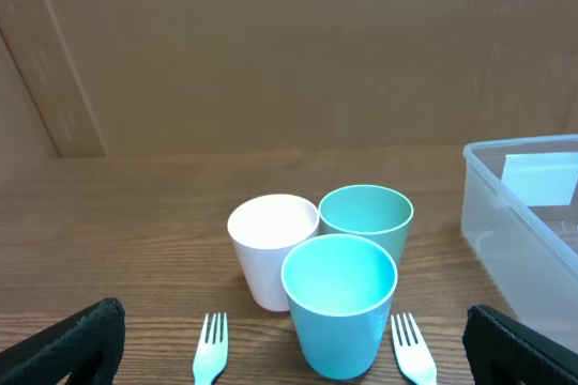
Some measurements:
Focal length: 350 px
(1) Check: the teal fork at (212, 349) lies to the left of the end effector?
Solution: Yes
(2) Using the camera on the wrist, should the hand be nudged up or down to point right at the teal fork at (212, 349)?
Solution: down
